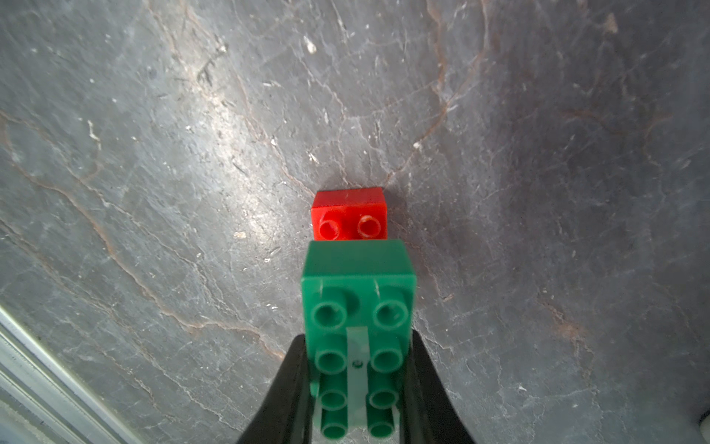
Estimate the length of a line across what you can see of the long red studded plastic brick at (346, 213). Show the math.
Real size ≈ 3.2 cm
Opposite edges: (311, 215), (387, 212)
Apparent size = √((387 − 311)² + (215 − 212)²) = 76 px
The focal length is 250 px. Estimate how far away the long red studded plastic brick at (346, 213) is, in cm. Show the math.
Depth = focal length × real size / apparent size = 250 × 3.2 / 76 = 10.5 cm
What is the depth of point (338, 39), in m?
0.092
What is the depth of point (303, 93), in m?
0.099
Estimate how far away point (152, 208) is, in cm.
12.1
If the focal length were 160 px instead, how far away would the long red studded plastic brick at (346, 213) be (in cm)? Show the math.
Depth = focal length × real size / apparent size = 160 × 3.2 / 76 = 6.7 cm
